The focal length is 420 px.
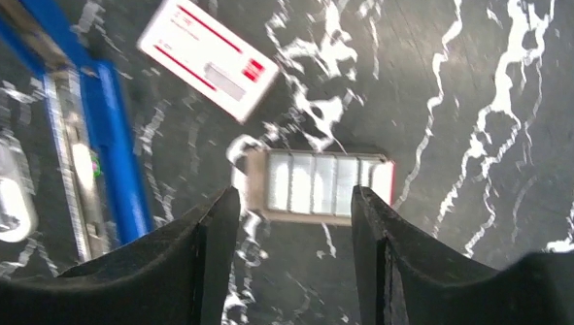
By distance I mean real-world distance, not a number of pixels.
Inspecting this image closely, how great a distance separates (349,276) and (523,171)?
0.398 ft

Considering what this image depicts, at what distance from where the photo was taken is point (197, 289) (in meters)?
0.10

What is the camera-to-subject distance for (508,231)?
0.797 ft

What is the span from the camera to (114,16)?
0.24 metres

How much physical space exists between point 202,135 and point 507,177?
0.592ft

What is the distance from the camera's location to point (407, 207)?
248 mm

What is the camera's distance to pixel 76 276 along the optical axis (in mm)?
74

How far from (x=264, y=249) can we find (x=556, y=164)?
179 mm

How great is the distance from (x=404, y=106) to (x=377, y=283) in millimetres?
161

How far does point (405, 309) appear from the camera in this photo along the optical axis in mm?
66

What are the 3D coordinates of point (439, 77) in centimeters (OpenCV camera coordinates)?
(8.6, -4.8, 22.9)

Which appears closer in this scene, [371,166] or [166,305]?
[166,305]

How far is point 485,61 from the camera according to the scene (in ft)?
0.73

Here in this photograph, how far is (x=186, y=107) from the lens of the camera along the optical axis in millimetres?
251

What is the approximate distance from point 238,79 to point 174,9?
0.05 m

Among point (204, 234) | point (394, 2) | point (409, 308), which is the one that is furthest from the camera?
point (394, 2)

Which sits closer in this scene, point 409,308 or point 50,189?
point 409,308

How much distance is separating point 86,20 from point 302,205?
165 mm

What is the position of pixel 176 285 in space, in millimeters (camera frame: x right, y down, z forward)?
(-22, 24, 85)

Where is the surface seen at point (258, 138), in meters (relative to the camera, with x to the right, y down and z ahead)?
(-0.016, -0.014, 0.250)

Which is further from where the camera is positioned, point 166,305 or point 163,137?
point 163,137

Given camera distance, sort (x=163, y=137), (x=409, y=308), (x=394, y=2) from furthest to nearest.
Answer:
1. (x=163, y=137)
2. (x=394, y=2)
3. (x=409, y=308)

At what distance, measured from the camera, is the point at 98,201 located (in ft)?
0.84
